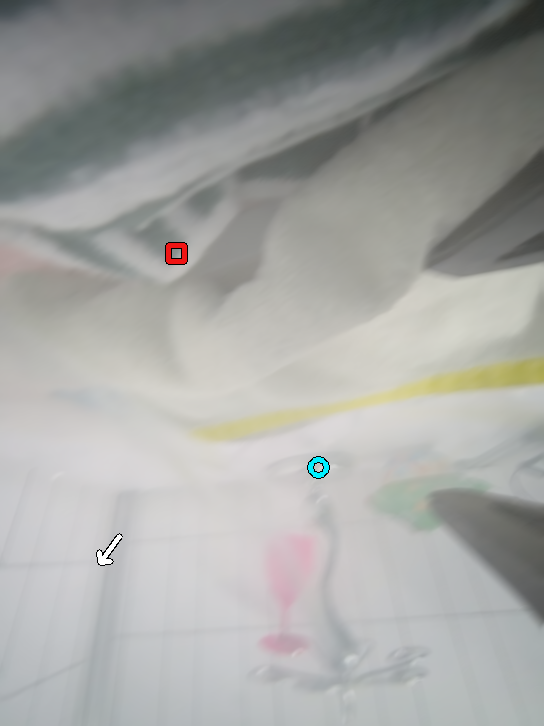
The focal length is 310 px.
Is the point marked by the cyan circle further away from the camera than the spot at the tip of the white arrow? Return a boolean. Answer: false
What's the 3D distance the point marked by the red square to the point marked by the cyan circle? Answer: About 0.494 m, straight-line.
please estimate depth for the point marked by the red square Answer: 0.092 m from the camera.
